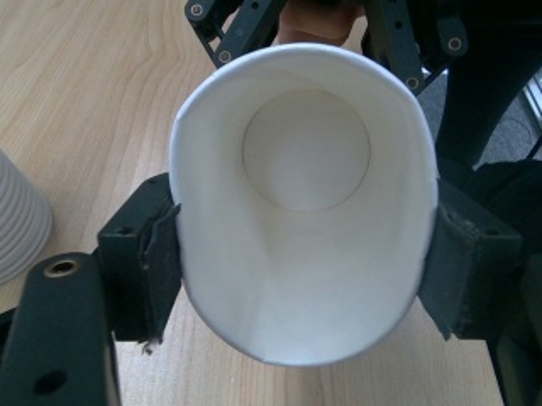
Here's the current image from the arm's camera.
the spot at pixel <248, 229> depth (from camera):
12.0 cm
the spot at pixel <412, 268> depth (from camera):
9.2 cm
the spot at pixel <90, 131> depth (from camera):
26.9 cm
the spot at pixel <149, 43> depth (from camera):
32.7 cm
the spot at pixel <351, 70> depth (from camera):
8.3 cm
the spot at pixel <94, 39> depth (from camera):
32.7 cm
